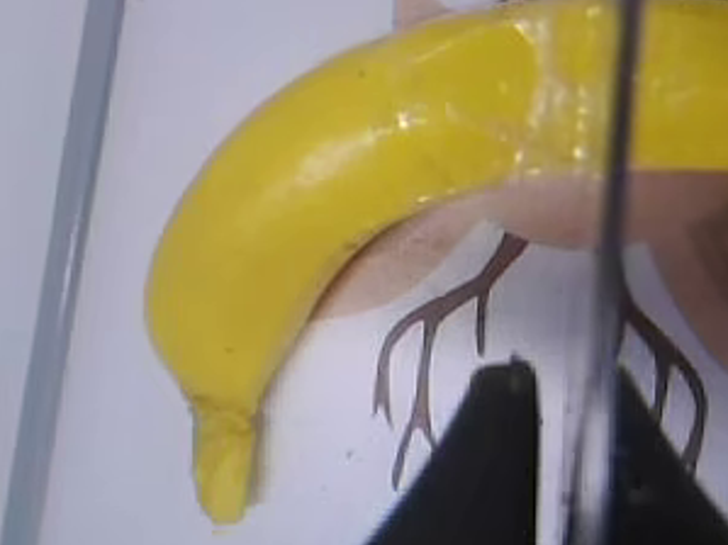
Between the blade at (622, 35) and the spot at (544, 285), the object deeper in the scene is the spot at (544, 285).
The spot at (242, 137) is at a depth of 22.6 centimetres.
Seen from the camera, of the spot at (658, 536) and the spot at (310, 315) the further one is the spot at (310, 315).
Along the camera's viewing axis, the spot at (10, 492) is 27.7 centimetres out.
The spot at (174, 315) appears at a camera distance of 23.7 centimetres.
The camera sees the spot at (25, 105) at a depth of 27.2 centimetres.
